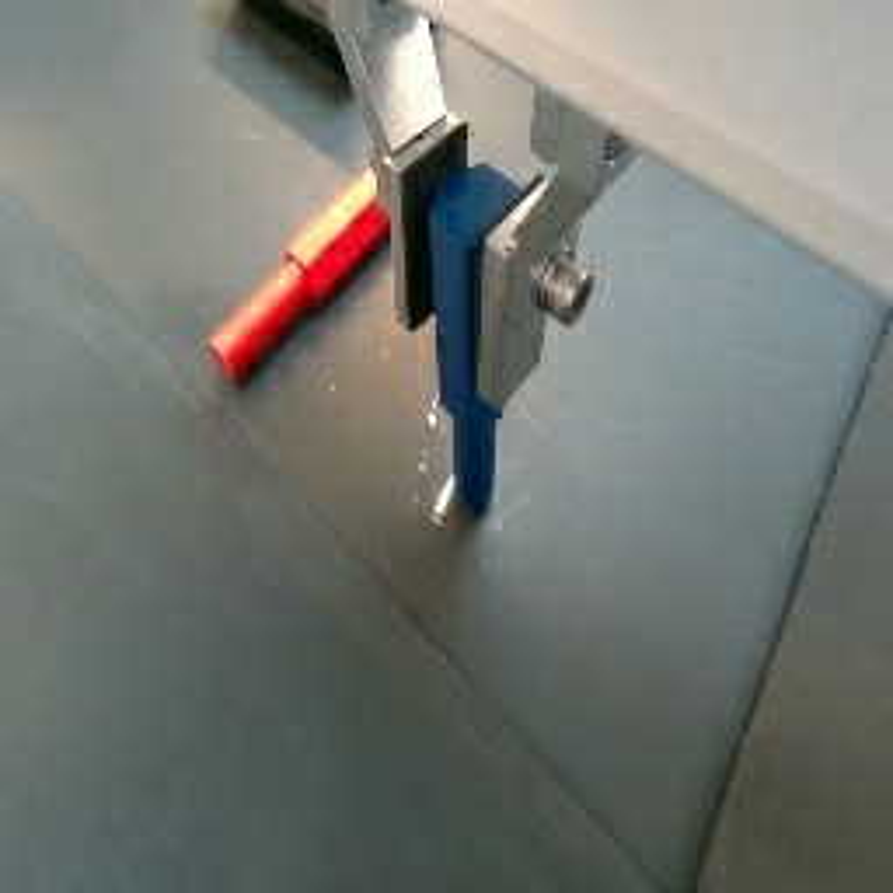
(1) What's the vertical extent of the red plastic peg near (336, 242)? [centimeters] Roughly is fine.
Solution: 2
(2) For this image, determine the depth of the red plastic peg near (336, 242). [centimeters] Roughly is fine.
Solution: 24
